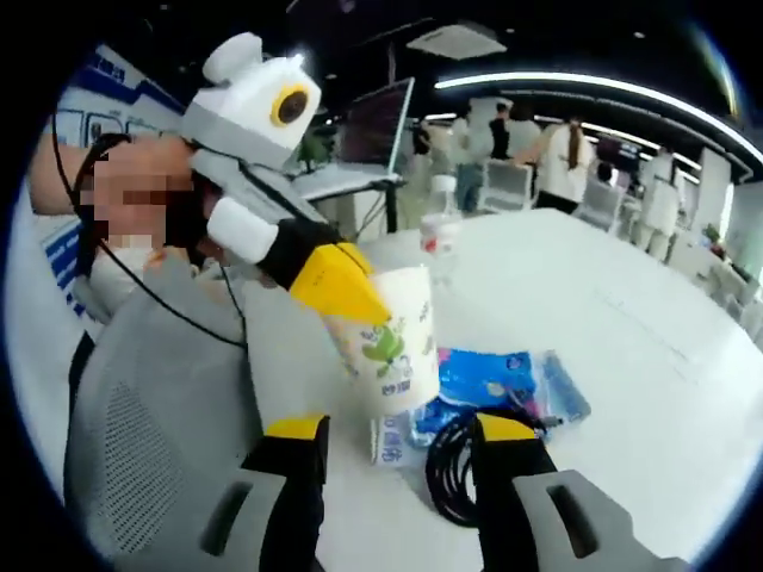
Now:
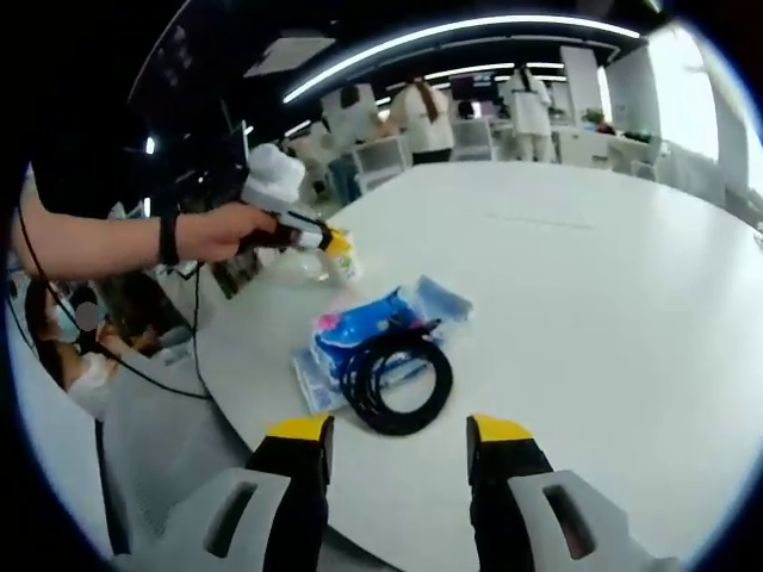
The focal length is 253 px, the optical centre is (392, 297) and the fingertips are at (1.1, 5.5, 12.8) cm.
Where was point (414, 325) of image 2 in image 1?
[533, 414]
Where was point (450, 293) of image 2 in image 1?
[574, 387]
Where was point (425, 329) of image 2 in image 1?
[542, 423]
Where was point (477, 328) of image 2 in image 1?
[581, 437]
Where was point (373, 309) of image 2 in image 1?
[484, 363]
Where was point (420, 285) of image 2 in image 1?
[547, 361]
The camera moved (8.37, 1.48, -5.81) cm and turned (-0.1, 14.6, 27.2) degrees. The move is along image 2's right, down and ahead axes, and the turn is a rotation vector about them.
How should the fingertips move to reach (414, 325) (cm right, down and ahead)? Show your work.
Match in image 1: (533, 414)
Lens distortion: too large to triangulate
Depth by eye: about 26.6 cm
Right of the camera = (x - centre x) * depth / focal length = (414 - 392) * 26.6 / 253 = 2.3 cm
Down from the camera = (y - centre y) * depth / focal length = (325 - 297) * 26.6 / 253 = 2.9 cm
From the fingertips = (right, down, depth) - fingertips = (2.3, 2.9, 26.6) - (1.1, 5.5, 12.8) = (1.2, -2.6, 13.8) cm
Between the fingers? no
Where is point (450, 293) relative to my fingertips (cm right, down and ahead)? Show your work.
Match in image 1: (574, 387)
Lens distortion: too large to triangulate
Depth by eye: about 29.3 cm
Right of the camera = (x - centre x) * depth / focal length = (450 - 392) * 29.3 / 253 = 6.7 cm
Down from the camera = (y - centre y) * depth / focal length = (293 - 297) * 29.3 / 253 = -0.5 cm
From the fingertips = (right, down, depth) - fingertips = (6.7, -0.5, 29.3) - (1.1, 5.5, 12.8) = (5.6, -6.0, 16.5) cm
Between the fingers? no
